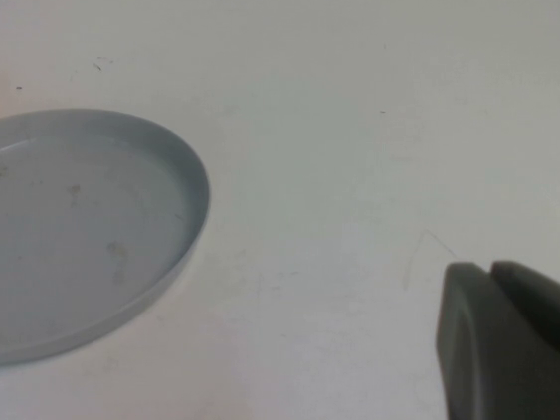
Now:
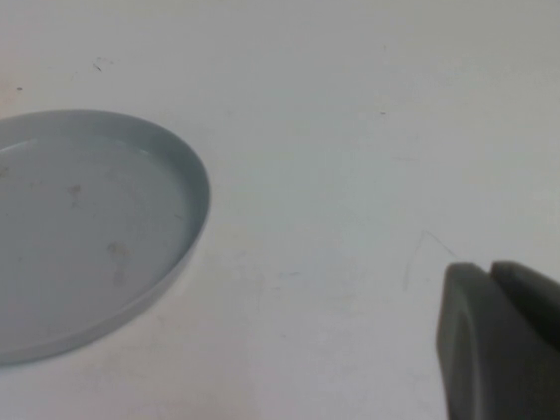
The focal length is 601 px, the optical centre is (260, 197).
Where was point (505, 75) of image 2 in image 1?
[506, 73]
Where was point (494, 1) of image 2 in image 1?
out of view
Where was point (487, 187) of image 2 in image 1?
[488, 186]
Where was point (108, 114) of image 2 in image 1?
[108, 114]
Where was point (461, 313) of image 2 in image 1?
on the gripper
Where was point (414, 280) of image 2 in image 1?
[414, 279]
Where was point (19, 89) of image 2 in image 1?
[19, 88]
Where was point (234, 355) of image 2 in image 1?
[233, 355]
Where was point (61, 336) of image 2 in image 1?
[60, 336]
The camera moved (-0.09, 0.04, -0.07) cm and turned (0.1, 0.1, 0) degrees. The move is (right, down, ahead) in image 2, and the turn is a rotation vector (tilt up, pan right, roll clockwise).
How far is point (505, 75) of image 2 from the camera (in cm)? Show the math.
Same point in image 1: (506, 73)
Lens distortion: small
Without the rotation = (506, 73) rotated by (-0.1, -0.1, 0) degrees = (505, 74)
Parallax in y = 74 − 75 = -1 px, too small to triangulate
Estimated depth ≈ 47.8 cm
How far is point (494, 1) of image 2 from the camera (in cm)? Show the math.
Same point in image 1: out of view, so can't triangulate
Estimated depth ≈ 58.9 cm
